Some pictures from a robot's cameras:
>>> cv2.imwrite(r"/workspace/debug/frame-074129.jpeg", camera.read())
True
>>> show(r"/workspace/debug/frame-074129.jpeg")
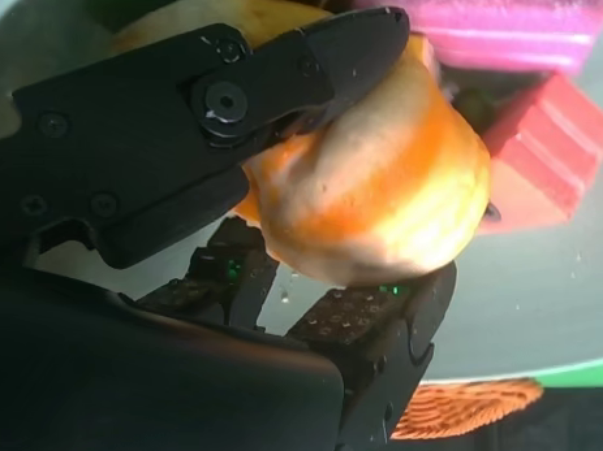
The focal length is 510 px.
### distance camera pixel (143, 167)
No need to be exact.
7 centimeters.

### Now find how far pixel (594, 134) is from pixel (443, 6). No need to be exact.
6 centimeters.

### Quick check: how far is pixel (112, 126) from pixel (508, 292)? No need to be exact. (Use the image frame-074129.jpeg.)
18 centimeters.

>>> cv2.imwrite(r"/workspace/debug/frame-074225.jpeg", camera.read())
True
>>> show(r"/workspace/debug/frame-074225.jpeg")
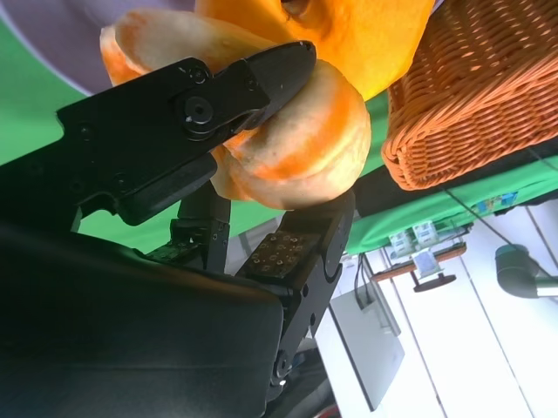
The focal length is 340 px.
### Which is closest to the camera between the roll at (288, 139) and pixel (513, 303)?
The roll at (288, 139).

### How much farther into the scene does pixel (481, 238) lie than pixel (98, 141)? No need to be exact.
165 centimeters.

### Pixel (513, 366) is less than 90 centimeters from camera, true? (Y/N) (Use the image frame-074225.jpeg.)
N.

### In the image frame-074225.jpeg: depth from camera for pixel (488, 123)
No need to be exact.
31 centimeters.

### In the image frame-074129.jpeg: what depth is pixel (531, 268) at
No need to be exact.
20 centimeters.

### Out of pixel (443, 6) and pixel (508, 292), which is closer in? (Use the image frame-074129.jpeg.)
Pixel (443, 6).

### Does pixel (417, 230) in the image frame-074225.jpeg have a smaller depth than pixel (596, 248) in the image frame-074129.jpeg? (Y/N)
N.

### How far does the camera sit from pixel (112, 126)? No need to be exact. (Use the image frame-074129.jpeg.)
7 centimeters.

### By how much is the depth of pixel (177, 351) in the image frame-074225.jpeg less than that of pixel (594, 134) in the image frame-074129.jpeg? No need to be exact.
9 centimeters.

